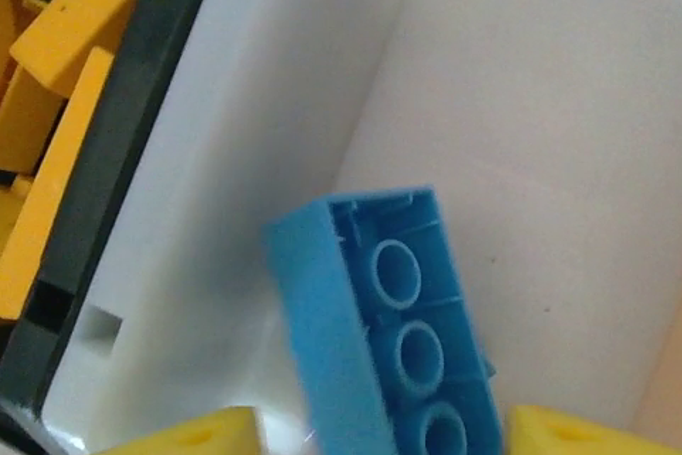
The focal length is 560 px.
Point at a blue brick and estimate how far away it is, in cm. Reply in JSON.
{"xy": [386, 364], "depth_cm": 10.3}
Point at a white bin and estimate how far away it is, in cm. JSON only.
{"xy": [549, 68], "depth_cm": 15.2}
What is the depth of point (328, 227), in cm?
10.3
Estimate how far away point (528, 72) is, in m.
0.15
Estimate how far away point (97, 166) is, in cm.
8.8
